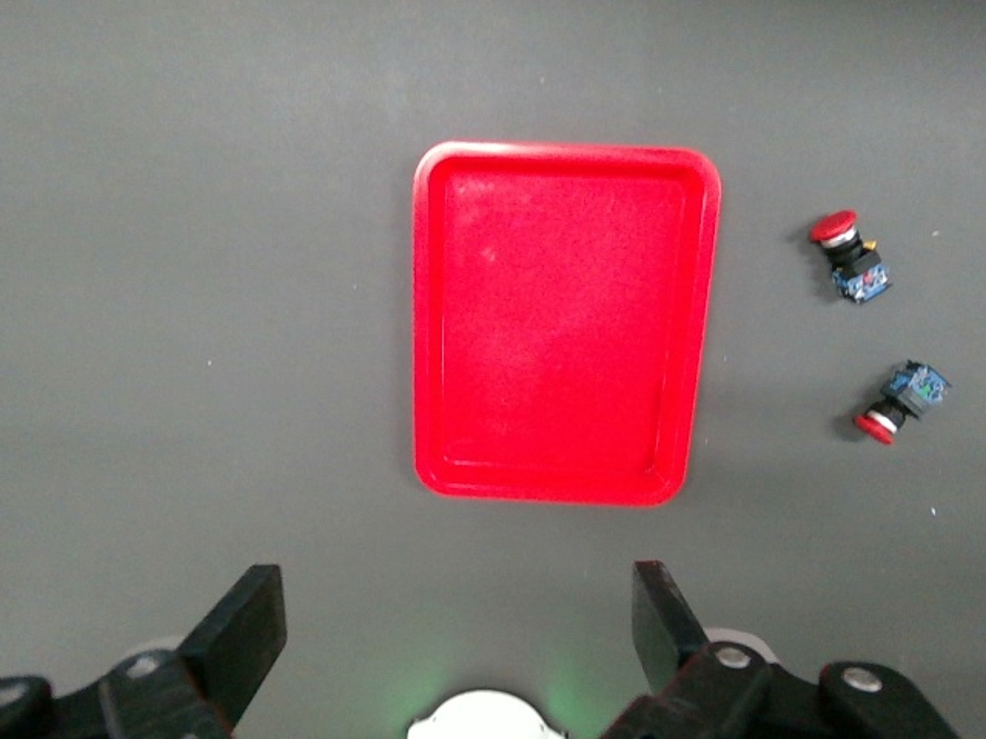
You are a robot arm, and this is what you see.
Robot, how far are your fingertips from the red tray located at <564, 324>? Round it. Reply in plain English.
Close to 17 inches.
